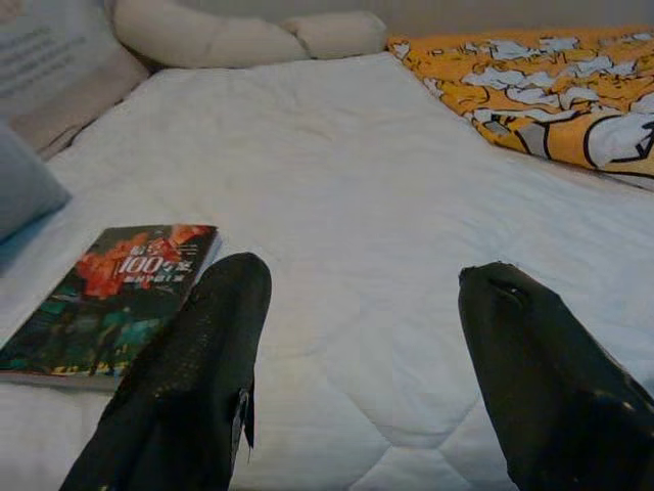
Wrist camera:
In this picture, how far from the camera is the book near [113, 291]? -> 15.9 in
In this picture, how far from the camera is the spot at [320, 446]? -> 11.8 in
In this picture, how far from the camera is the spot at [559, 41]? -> 46.8 in
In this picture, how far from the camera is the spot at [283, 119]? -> 31.2 in
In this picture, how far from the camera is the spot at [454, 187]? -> 21.7 in
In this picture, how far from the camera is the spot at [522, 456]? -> 2.9 in
